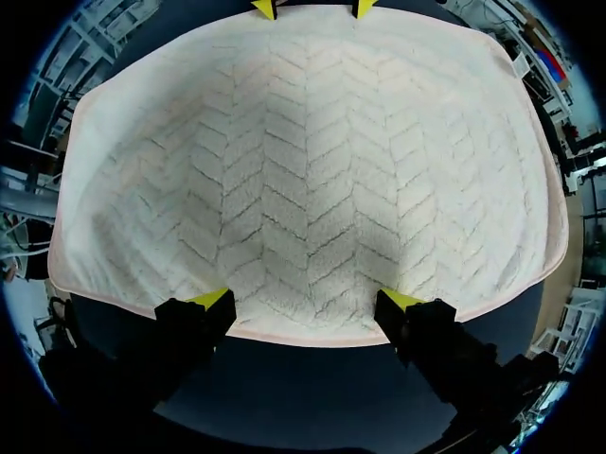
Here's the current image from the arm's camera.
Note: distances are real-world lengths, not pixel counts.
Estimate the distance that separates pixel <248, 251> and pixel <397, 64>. about 17.2cm
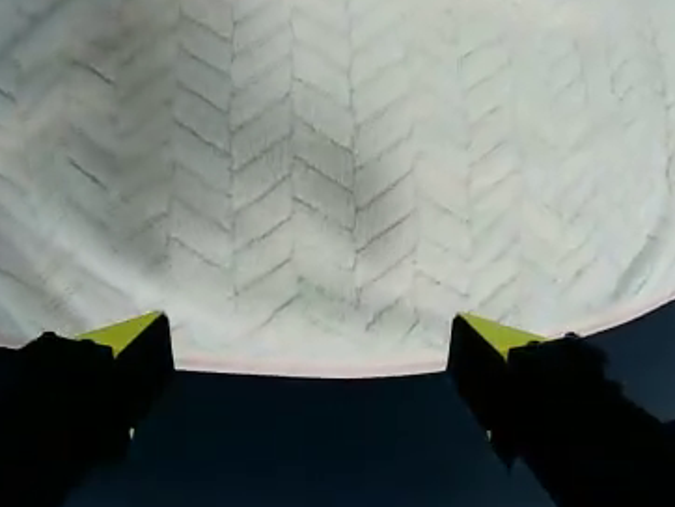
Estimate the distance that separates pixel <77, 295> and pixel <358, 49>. about 16.6cm
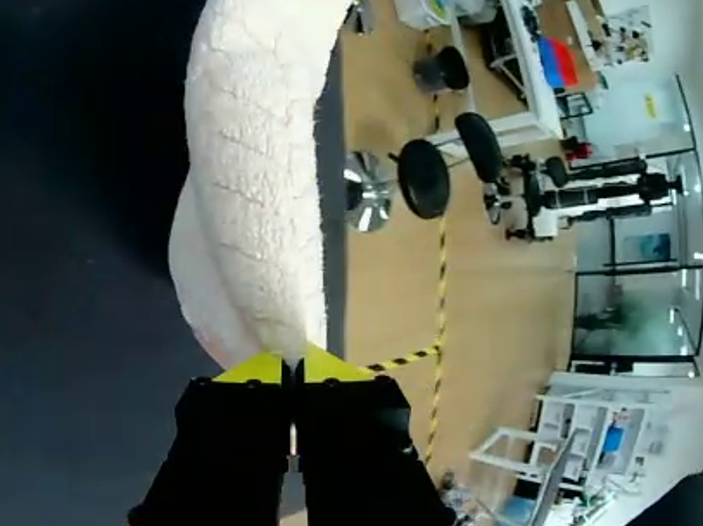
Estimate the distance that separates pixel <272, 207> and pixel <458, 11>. about 273.7cm
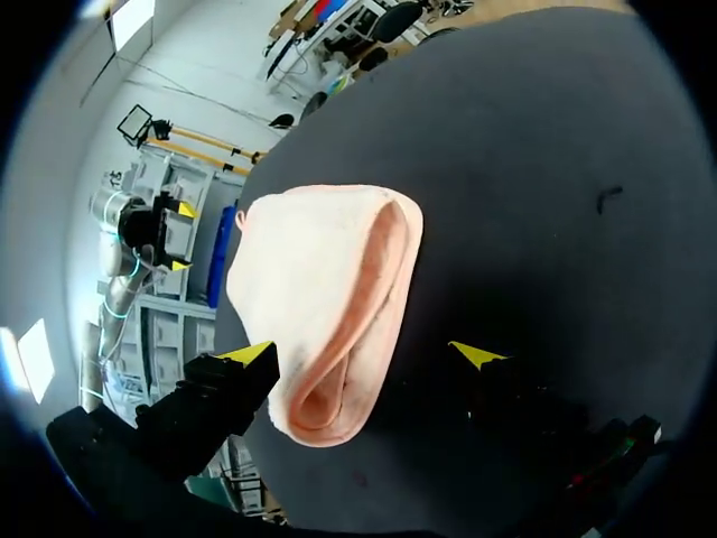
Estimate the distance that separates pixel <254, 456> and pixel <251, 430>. about 7.0cm
